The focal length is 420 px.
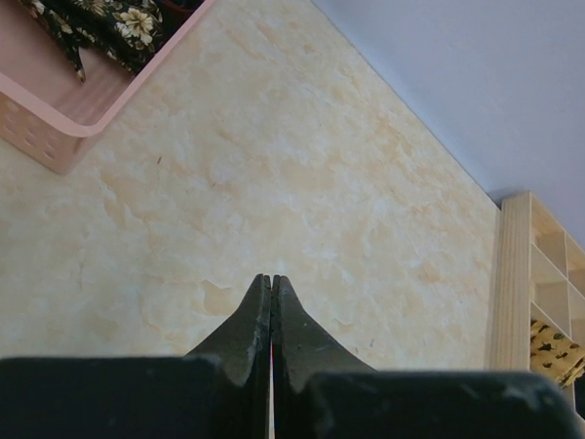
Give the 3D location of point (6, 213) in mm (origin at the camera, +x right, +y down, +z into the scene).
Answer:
(-201, -5, 283)

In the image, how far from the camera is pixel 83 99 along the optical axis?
1.126 ft

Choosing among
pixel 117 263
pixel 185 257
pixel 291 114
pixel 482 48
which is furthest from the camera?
pixel 482 48

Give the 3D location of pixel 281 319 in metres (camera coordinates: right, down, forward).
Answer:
(-0.003, 0.023, 0.097)

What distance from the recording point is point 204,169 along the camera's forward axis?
399mm

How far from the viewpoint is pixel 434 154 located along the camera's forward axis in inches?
26.71

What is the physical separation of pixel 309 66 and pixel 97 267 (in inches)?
14.99

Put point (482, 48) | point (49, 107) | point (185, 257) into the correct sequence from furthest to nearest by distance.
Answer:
point (482, 48), point (185, 257), point (49, 107)

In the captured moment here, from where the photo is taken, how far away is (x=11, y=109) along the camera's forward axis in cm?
25.4

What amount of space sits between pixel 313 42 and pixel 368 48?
120 millimetres

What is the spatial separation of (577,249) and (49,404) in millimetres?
933

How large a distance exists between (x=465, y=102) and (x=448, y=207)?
0.566 feet

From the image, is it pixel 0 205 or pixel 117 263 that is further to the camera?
pixel 117 263

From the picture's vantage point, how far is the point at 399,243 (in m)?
0.55

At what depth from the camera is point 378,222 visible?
1.752ft

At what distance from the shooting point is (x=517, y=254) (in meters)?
0.67

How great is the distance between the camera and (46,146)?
10.87 inches

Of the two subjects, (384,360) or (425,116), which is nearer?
(384,360)

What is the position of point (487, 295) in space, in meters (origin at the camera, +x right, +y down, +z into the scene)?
(0.288, 0.112, 0.635)

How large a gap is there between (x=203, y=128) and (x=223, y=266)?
0.461 ft

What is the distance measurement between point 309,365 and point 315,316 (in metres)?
0.36

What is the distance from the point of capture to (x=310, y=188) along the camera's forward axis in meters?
0.48

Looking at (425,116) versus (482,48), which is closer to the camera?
(482,48)
